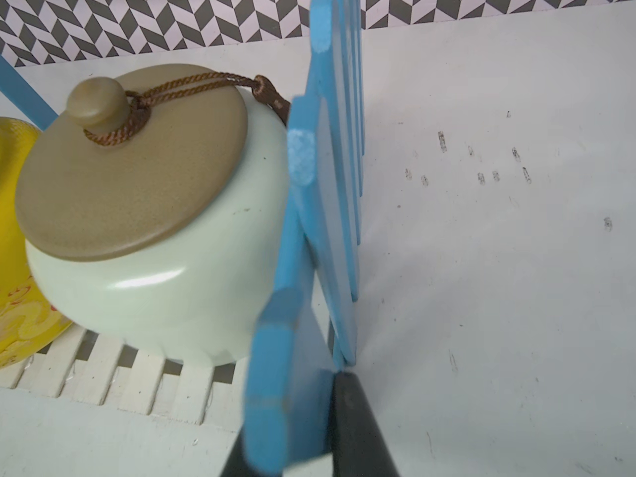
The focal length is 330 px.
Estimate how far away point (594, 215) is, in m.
0.219
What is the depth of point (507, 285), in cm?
20.4
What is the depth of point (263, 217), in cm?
12.8
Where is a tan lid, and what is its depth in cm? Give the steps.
Position in the image: (101, 199)
Opposite edges: (63, 257), (199, 66)
Apparent span = sqrt((199 - 63)^2 + (257 - 66)^2) = 234 px
Physical span ≈ 9.1 cm
Depth = focal length * physical span / apparent span = 330 * 9.1 / 234 = 12.8 cm
